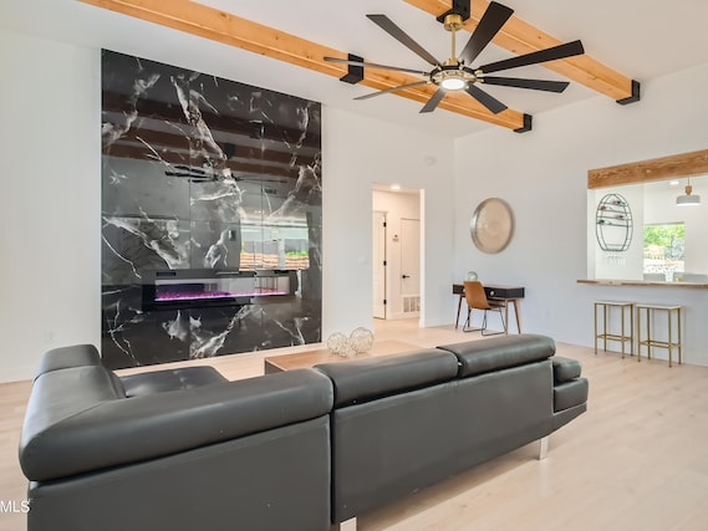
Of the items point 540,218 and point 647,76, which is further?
point 540,218

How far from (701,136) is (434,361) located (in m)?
4.80

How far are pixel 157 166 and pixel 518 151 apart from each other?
16.9ft

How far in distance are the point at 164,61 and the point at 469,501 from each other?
4.84 meters

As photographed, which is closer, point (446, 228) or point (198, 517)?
point (198, 517)

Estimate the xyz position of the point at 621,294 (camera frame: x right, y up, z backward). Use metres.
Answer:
(3.35, -0.36, -5.31)

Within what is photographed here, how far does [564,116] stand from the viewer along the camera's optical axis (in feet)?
19.3

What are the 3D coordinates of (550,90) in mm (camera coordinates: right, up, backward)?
(1642, 1469, -3521)

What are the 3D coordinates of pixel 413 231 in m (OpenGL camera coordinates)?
(1.23, 0.70, -8.65)

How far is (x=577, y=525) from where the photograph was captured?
5.96 ft

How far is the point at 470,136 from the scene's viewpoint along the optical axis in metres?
7.22

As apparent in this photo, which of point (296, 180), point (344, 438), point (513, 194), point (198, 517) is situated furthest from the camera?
point (513, 194)

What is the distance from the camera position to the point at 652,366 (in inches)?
181

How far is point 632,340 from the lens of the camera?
16.7 ft

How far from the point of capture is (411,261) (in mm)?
8630

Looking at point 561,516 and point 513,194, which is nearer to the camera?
point 561,516

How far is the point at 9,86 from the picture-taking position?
3745 millimetres

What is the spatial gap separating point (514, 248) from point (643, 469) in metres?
4.56

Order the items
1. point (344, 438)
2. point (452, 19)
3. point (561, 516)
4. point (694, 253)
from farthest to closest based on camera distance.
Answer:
point (694, 253) → point (452, 19) → point (561, 516) → point (344, 438)

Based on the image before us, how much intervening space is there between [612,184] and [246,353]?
5067 millimetres

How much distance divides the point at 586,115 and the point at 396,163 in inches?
105

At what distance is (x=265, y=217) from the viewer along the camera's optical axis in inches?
204

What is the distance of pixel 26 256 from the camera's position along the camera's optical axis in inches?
151
